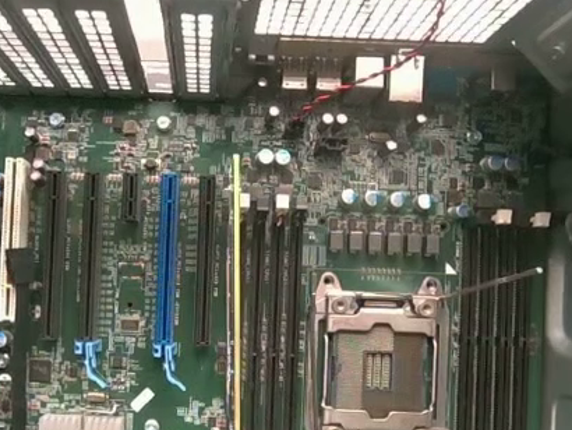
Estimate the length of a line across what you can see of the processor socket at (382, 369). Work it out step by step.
Physical size ≈ 7.4 cm
Opposite edges: (307, 368), (443, 371)
Size in pixels = sqrt((443 - 307)^2 + (371 - 368)^2) = 136 px
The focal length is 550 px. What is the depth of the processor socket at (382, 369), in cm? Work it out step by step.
Depth = focal length * physical size / size in pixels = 550 * 7.4 / 136 = 29.9 cm
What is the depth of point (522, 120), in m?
0.301
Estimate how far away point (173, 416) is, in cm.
29.6
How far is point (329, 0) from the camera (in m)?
0.231
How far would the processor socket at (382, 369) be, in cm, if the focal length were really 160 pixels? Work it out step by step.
Depth = focal length * physical size / size in pixels = 160 * 7.4 / 136 = 8.7 cm
